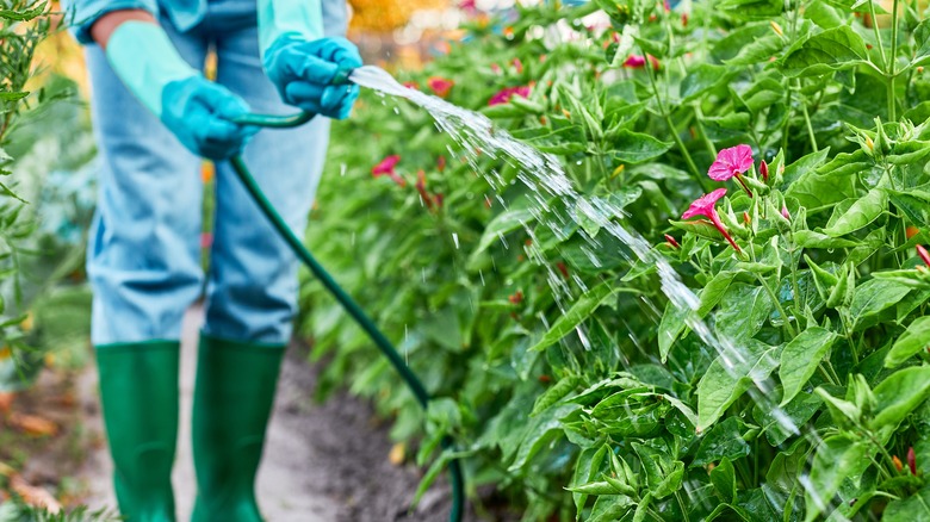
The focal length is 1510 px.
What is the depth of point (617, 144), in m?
1.592
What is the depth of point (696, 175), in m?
1.645
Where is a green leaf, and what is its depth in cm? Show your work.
Pixel: (732, 379)
Endpoints: (698, 412), (775, 346)
Apparent size = sqrt((775 - 698)**2 + (412 - 346)**2) = 101 px
Real size ~ 9.2 cm
Distance = focal length * real size / apparent size = 1510 * 9.2 / 101 = 137.5 cm
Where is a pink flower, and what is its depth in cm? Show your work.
Pixel: (710, 212)
Endpoints: (699, 198), (739, 250)
Apparent size = sqrt((739 - 699)**2 + (250 - 198)**2) = 66 px
Real size ~ 5.9 cm
Distance = focal length * real size / apparent size = 1510 * 5.9 / 66 = 135.0 cm
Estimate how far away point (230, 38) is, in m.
1.995
